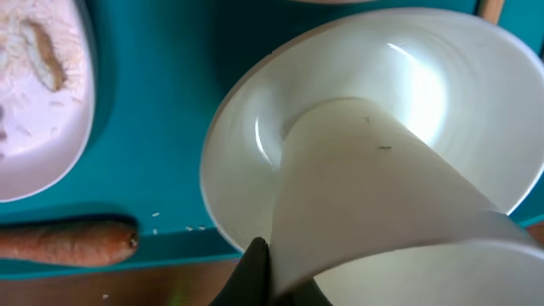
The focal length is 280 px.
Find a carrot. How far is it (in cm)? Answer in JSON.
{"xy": [82, 243], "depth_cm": 16.5}
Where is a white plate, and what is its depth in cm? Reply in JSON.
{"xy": [48, 117], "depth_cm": 13.1}
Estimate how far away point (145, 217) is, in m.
0.182
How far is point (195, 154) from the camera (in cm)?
15.1
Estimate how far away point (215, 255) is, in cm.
18.3
